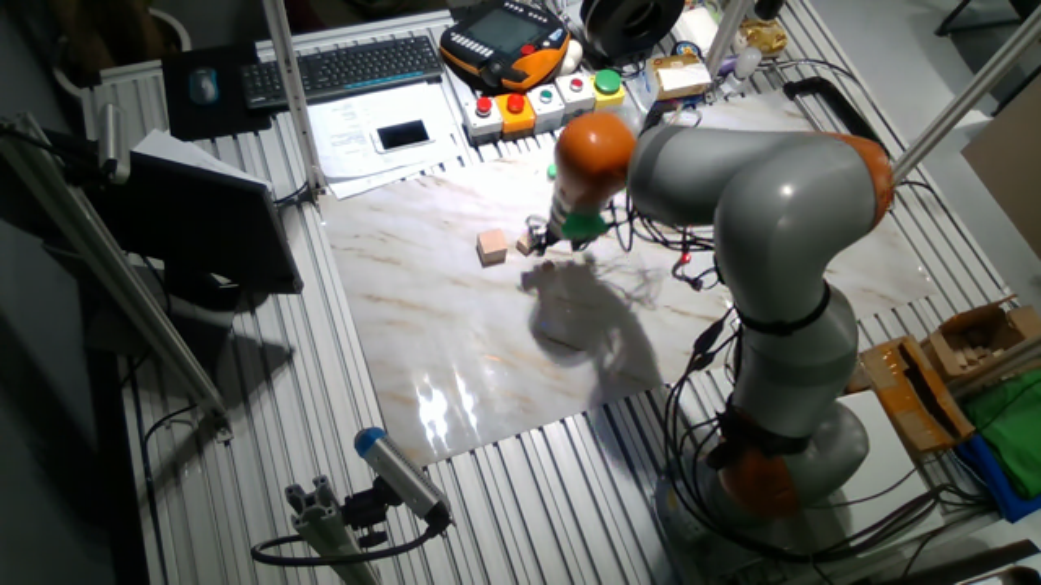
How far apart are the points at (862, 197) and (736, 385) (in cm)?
30.4
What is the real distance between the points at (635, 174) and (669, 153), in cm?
5.9
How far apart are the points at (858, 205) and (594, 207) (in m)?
0.494
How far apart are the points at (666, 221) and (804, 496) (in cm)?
39.7
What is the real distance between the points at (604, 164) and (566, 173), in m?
0.072
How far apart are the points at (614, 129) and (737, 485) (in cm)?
52.7
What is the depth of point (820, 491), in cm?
95.4
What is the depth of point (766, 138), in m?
0.888
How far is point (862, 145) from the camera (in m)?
0.804
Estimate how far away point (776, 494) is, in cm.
94.6
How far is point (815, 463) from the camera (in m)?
0.943
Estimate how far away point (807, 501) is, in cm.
95.5
